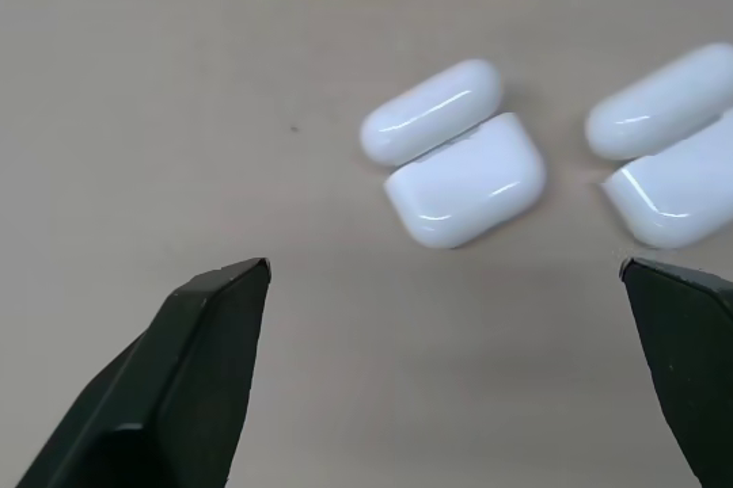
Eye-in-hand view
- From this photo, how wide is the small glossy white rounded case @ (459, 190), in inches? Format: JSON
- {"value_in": 1.2}
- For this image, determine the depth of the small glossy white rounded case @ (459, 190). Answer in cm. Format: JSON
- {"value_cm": 16.8}
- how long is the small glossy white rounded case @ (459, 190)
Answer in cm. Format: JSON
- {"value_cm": 4.8}
